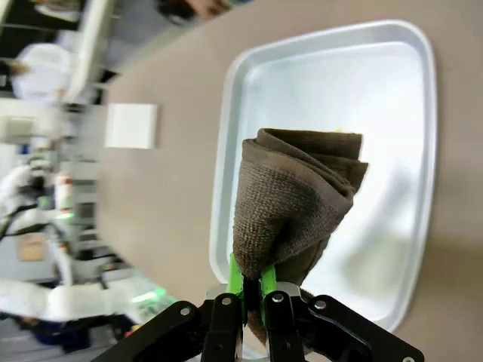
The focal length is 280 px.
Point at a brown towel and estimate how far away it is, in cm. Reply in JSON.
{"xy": [300, 176], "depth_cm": 10.8}
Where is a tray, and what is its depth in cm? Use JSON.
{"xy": [361, 78], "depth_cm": 28.5}
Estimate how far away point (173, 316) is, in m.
0.09
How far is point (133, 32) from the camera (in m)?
2.83
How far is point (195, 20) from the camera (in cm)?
200.3
